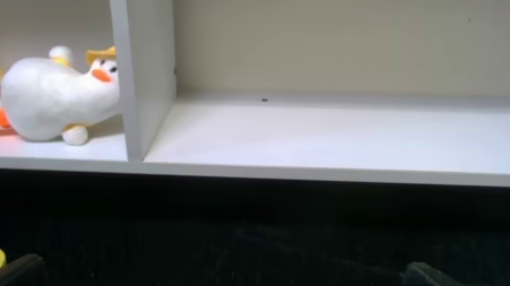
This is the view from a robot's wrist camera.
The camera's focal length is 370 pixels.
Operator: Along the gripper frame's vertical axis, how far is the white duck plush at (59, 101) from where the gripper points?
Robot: 0.047 m down
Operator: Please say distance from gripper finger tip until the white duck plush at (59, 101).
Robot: approx. 0.295 m
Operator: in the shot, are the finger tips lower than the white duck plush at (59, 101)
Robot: yes
